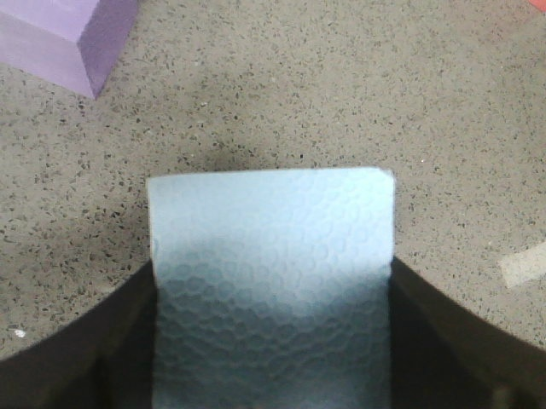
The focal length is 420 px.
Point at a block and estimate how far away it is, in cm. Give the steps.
Pixel: (271, 230)
Opposite edges: (157, 288), (388, 288)
Span in the image = 388 − 157 = 231 px
Physical span ≈ 5.5 cm
Depth = focal length × physical span / span in the image = 420 × 5.5 / 231 = 10.0 cm
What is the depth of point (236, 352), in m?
0.096
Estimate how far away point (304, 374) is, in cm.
9.7
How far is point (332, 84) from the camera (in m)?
0.271
